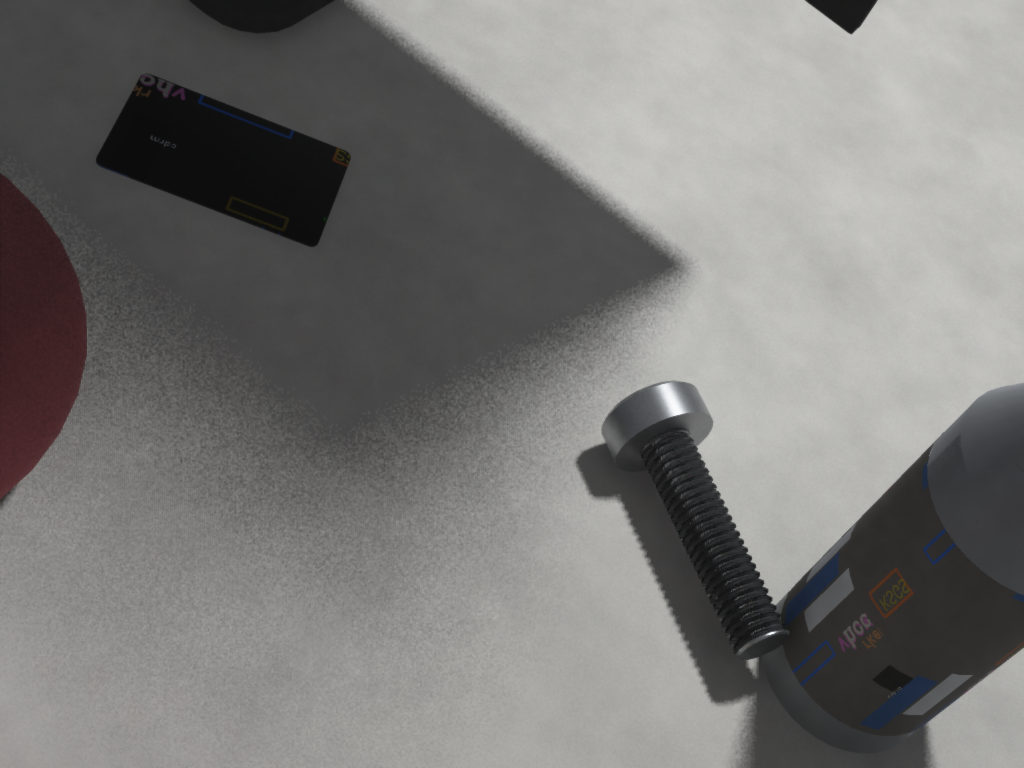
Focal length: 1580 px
Is it more than 100 cm from the camera to the bolt @ 694,506? Reply YES or NO. NO
Give me the range from the camera to the card @ 225,159. Roughly is fine. Reply in plain English. Along the camera's viewing axis, the card @ 225,159 is 60 cm out.
What's the camera depth reading for the spot at pixel 154,189? Roughly is fine. Reply in plain English. From where the picture was taken, the spot at pixel 154,189 is about 58 cm away.
Is the spot at pixel 277,203 farther from the camera than the spot at pixel 360,755, or is it the other way around? Reply in plain English. For the spot at pixel 277,203 versus the spot at pixel 360,755, the deeper object is the spot at pixel 277,203.
Can you tell if the spot at pixel 787,99 is closer to the camera than the spot at pixel 822,722? Reply YES or NO. NO
At what distance from the camera does the spot at pixel 651,703 appear? Roughly is fine. Reply in plain English. The distance between the lens and the spot at pixel 651,703 is 52 cm.
